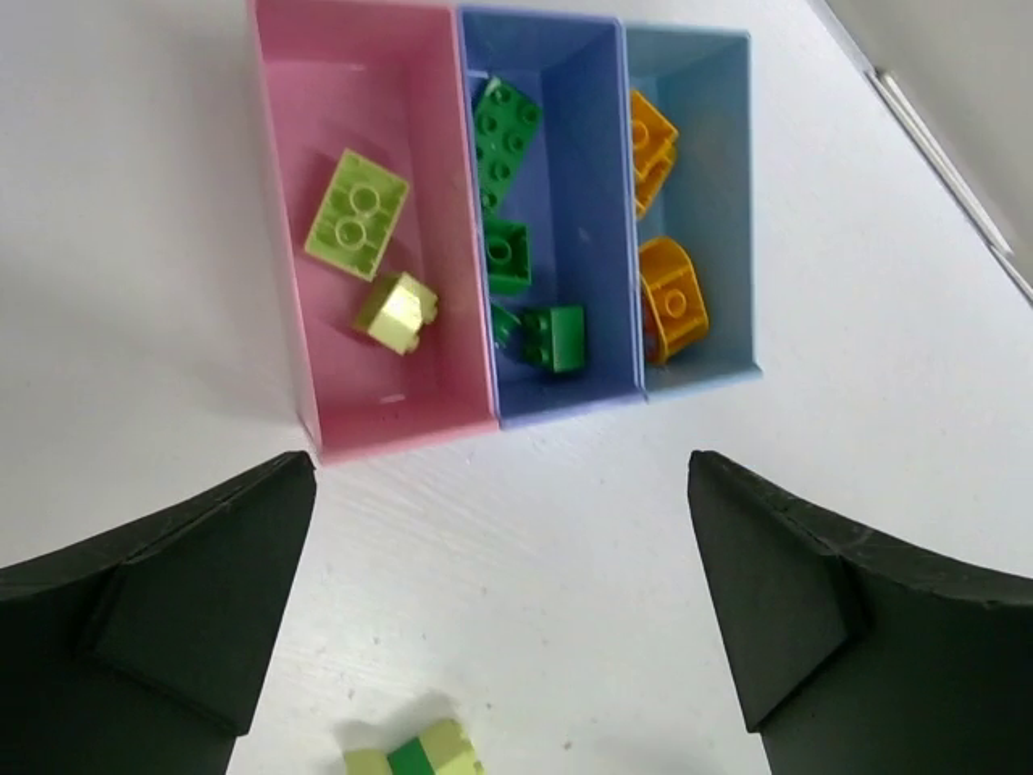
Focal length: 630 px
(1) I'm wondering how far the pink bin located at x=360, y=76 is from the lime green brick located at x=357, y=218.
1. 3 inches
2. 6 inches
Solution: 1
(2) Check whether the width of the lime green brick located at x=357, y=218 is under 0.5 inches.
1. No
2. Yes
Solution: 1
